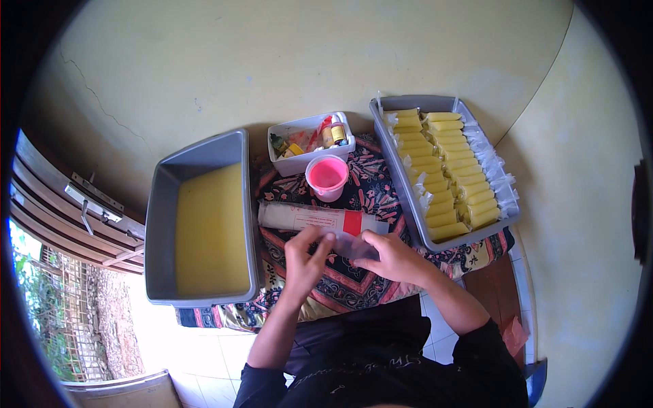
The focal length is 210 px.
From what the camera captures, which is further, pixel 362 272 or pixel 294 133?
pixel 294 133

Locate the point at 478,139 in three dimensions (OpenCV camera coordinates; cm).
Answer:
(40.1, -19.7, 43.2)

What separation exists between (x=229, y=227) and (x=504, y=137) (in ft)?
4.00

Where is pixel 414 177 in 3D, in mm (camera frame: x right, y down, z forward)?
(174, -71, 401)

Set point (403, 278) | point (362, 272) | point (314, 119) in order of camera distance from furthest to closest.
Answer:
point (314, 119) > point (362, 272) > point (403, 278)

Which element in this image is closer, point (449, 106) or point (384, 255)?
point (384, 255)

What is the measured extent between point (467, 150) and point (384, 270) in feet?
1.38

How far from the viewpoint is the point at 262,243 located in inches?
18.10

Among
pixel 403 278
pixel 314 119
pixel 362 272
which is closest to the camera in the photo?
pixel 403 278

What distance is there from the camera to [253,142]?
1.741ft

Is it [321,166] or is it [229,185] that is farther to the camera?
[229,185]

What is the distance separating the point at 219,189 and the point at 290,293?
13.76 inches

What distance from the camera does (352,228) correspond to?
0.46 metres

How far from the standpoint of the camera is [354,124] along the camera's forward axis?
54.2 cm

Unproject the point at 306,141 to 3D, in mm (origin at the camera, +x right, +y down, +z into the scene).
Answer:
(-62, -192, 547)

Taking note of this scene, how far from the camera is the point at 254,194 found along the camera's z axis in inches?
19.85

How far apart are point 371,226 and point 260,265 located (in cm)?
26.7

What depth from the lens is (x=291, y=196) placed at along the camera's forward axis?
0.51 metres

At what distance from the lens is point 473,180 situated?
1.418ft

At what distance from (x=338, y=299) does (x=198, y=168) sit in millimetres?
480

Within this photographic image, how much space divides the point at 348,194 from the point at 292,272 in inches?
10.13

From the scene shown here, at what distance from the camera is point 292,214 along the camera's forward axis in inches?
18.26

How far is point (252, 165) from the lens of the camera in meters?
0.52
